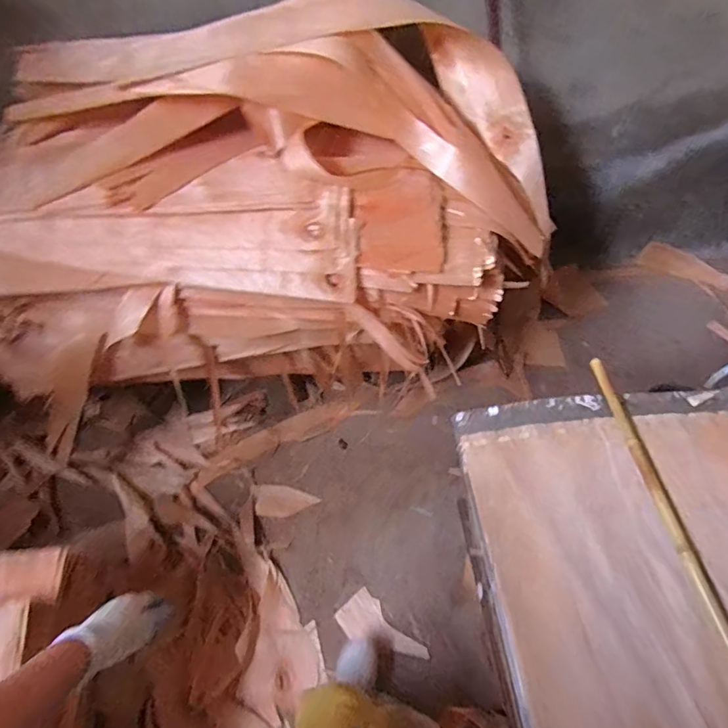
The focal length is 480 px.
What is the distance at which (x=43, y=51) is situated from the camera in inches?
46.29

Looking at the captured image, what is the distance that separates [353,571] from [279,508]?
288 millimetres

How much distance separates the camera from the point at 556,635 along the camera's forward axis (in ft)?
1.897

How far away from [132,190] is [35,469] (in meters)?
0.970

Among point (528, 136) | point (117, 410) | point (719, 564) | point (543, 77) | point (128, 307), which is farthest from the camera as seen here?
point (117, 410)

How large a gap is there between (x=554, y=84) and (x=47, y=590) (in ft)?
5.888

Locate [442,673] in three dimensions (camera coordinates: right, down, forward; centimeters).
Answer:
(19.3, 76.3, 118.4)

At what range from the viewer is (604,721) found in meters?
0.529

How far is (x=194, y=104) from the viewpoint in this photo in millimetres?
1155

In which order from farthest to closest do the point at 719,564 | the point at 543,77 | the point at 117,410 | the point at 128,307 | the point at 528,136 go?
the point at 117,410 > the point at 543,77 > the point at 528,136 > the point at 128,307 > the point at 719,564

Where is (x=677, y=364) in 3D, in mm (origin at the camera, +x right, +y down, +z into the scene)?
(1123, 1, 1720)

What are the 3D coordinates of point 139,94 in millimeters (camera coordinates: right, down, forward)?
(-521, -626, 1115)

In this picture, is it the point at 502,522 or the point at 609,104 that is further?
the point at 609,104

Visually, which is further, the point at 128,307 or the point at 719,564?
the point at 128,307

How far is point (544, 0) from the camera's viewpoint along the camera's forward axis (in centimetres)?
124.8

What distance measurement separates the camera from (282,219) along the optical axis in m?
1.085

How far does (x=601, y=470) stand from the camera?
65.9 cm

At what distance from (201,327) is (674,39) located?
5.070 ft

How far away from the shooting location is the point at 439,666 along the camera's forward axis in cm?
119.2

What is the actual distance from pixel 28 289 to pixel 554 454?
3.610ft

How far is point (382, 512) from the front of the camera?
143.2 centimetres

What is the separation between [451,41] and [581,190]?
836 mm
